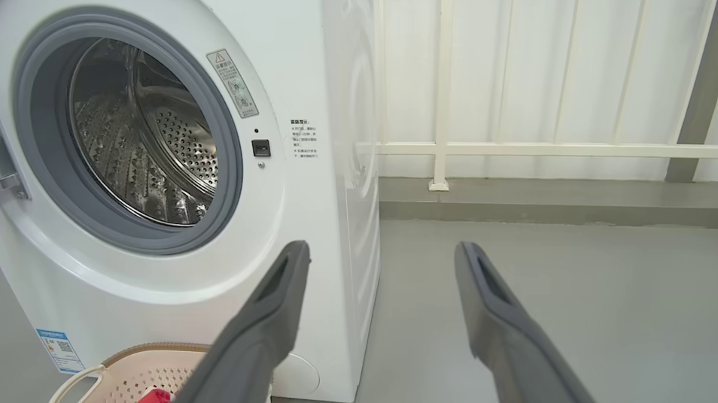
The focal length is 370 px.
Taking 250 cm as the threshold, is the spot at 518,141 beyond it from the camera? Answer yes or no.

no

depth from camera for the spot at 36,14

~47.1 cm

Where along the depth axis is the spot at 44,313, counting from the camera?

~66.2 cm

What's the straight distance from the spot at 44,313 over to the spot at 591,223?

~151.9 cm

